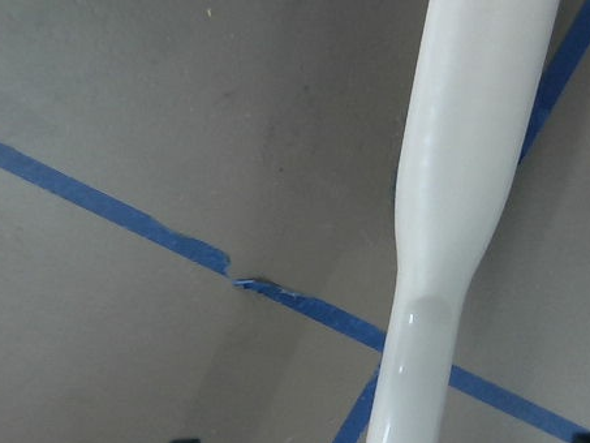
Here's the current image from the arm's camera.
Given the spot at pixel (123, 429) and the spot at pixel (169, 56), return the one farther from the camera.
[A] the spot at pixel (169, 56) [B] the spot at pixel (123, 429)
Answer: B
Checking: how far is the spot at pixel (418, 173) from my camera right now?
[A] 33.2 centimeters [B] 11.8 centimeters [C] 19.8 centimeters [D] 7.0 centimeters
Answer: C
Looking at this photo, what's the depth of the spot at pixel (151, 347)?
[A] 9.5 centimeters [B] 16.1 centimeters [C] 27.5 centimeters [D] 46.8 centimeters
Answer: C
Give the depth of the spot at pixel (206, 400) relative to the camera.
[A] 13.6 centimeters [B] 27.8 centimeters
Answer: B
At what distance from the camera does the spot at pixel (115, 106) appear?
[A] 37.0 centimeters [B] 54.3 centimeters [C] 25.2 centimeters [D] 79.7 centimeters
Answer: C
At what distance from the camera does the spot at pixel (328, 308) appear?
[A] 54.7 centimeters [B] 238.0 centimeters [C] 114.1 centimeters [D] 26.2 centimeters
Answer: D
